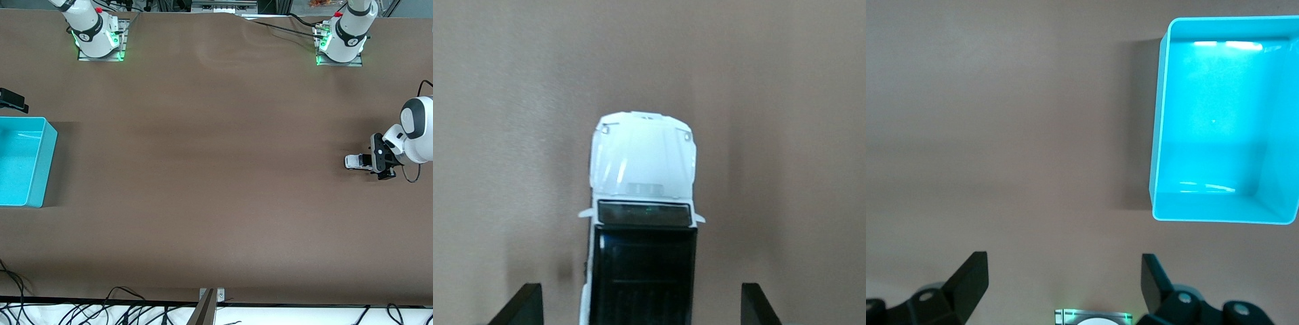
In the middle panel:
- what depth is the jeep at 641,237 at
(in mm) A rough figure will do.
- roughly 140 millimetres
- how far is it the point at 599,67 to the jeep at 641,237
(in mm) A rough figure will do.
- roughly 96 millimetres
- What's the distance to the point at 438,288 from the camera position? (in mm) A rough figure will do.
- roughly 172 millimetres
